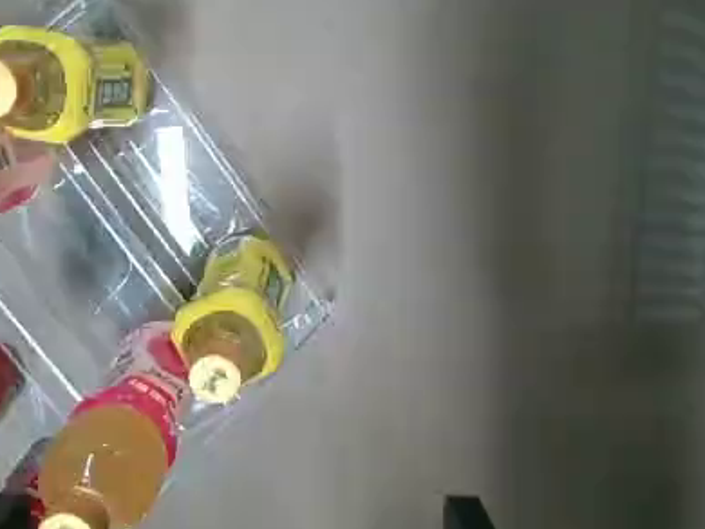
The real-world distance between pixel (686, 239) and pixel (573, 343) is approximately 4.8 inches.
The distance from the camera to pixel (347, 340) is 23.8 inches.
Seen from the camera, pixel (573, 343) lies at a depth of 24.2 inches.
